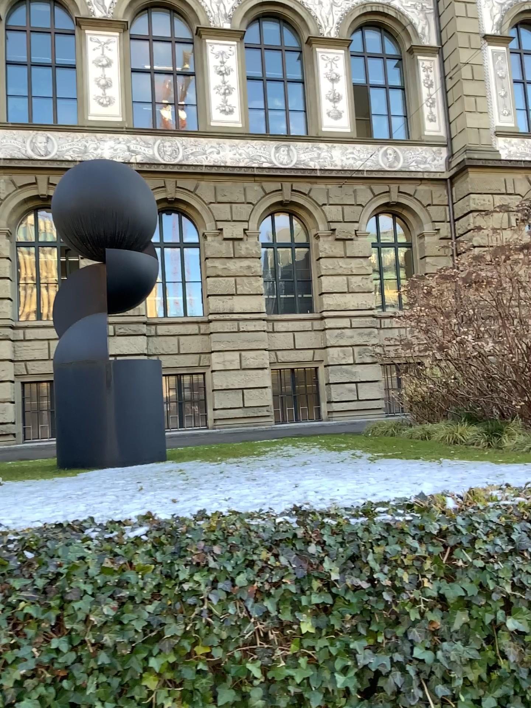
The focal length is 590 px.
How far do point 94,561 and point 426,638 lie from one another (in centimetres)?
123

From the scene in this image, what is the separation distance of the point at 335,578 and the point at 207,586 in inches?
18.2

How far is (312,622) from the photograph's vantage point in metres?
2.08

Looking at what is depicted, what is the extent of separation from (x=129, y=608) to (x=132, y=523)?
1.62 ft

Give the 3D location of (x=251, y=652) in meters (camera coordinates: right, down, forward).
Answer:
(-0.04, 1.07, 2.05)

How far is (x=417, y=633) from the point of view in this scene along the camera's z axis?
2.14 metres

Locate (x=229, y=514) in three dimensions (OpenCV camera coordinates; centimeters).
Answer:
(-15, 73, 254)

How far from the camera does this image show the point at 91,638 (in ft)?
6.32

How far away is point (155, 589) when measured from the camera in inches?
79.8

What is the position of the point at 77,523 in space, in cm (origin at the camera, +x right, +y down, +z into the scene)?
(-79, 74, 246)

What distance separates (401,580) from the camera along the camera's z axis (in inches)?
87.5

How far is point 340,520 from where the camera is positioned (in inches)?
94.8

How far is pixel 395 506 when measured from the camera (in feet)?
8.69

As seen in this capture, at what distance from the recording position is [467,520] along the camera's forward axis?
2.48 meters

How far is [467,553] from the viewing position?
2.34 m
